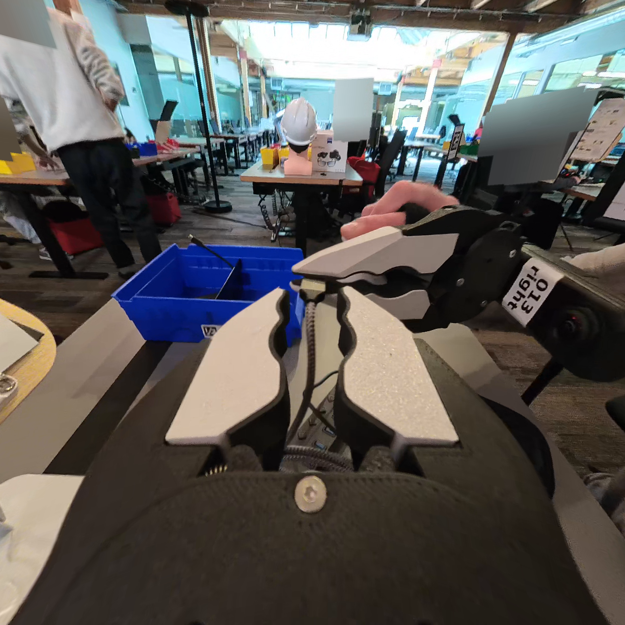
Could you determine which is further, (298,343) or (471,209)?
(298,343)

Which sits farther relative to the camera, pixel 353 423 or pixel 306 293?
pixel 306 293

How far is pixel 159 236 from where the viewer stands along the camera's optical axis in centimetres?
285.2

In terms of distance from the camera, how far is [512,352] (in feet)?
5.14

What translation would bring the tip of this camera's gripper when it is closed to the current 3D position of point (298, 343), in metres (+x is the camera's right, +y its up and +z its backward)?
(-0.027, -0.068, -0.335)

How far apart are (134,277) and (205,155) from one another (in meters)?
5.48

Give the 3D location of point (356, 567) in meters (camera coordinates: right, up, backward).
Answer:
(0.007, -0.040, -0.041)

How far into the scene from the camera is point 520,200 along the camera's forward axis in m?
2.02

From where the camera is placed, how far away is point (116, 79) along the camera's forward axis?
4.897 feet

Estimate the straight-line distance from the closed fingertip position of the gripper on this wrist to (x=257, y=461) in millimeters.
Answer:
96

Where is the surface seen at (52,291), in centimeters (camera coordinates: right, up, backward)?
(-189.5, 15.5, -191.2)

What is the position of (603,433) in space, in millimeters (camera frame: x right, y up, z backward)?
(1286, -535, -1161)

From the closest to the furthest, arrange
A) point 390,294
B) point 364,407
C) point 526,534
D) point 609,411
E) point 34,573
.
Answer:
point 526,534 → point 364,407 → point 390,294 → point 34,573 → point 609,411

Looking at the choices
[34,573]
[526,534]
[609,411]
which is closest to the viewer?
[526,534]

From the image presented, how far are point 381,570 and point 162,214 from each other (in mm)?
3680

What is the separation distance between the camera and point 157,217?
3069 millimetres

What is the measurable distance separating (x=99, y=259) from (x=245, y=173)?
5.473ft

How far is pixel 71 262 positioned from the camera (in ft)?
7.51

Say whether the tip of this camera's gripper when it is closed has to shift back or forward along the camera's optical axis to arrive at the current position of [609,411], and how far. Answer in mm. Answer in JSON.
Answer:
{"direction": "forward", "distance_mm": 234}

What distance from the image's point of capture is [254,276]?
1.962 ft

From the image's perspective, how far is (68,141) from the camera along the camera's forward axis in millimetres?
1528

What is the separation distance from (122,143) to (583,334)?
233.0 centimetres

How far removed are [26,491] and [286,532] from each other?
0.41 m

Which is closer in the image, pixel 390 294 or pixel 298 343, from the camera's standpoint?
pixel 390 294

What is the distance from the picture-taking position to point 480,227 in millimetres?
162

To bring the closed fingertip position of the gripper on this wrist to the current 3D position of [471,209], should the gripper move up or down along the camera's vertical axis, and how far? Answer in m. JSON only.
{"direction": "up", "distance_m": 0.049}

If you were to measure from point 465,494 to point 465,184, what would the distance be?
4.83 metres
